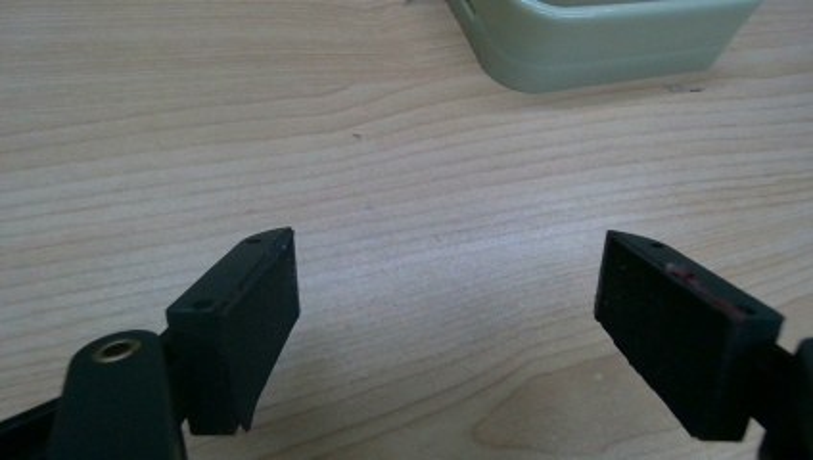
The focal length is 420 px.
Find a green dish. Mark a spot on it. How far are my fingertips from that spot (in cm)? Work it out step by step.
Where the fingertips would meet: at (442, 257), depth ≈ 11.4 cm
Green dish: at (595, 45), depth ≈ 16.0 cm
Forward = object depth − fingertip depth = 16.0 − 11.4 = 4.6 cm
Right of the fingertips ≈ 6.3 cm
Down from the fingertips ≈ -7.9 cm
Total distance = √(forward² + right² + down²) = √(4.6² + 6.3² + (-7.9)²) = 11.1 cm
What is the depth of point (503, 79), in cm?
17.1
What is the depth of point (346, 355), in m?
0.114
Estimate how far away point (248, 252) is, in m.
0.083
